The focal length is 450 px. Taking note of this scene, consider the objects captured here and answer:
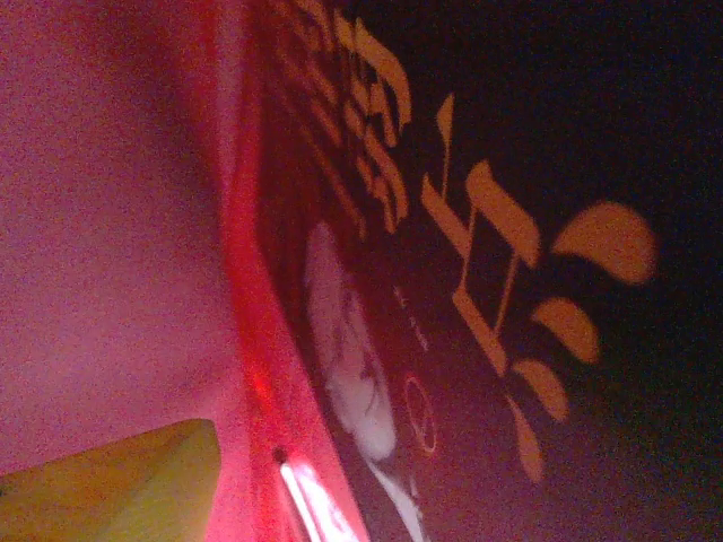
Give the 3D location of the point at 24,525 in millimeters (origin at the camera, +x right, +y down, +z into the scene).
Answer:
(-45, 33, 59)

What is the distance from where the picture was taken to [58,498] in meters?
0.067

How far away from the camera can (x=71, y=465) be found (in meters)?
0.072

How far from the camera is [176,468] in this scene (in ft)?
0.247

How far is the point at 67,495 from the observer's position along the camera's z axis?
0.228ft

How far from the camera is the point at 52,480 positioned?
6.8 cm

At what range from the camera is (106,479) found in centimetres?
7.1

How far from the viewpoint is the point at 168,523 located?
0.237ft

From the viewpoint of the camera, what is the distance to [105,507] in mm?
62

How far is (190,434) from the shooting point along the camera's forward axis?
0.082 metres
